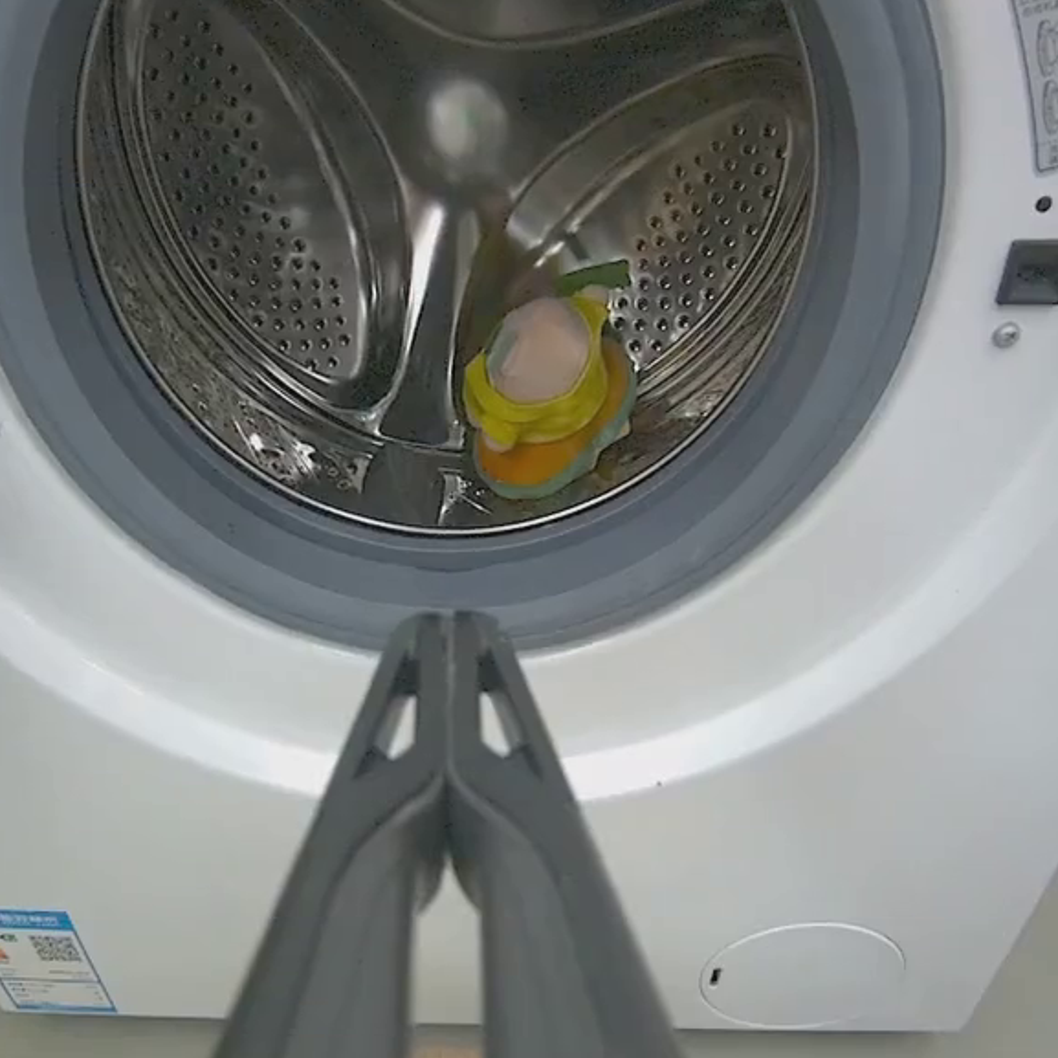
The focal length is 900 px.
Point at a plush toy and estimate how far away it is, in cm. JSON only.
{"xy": [543, 395], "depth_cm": 62.6}
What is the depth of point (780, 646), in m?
0.397
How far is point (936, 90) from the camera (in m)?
0.271
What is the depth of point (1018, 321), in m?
0.311
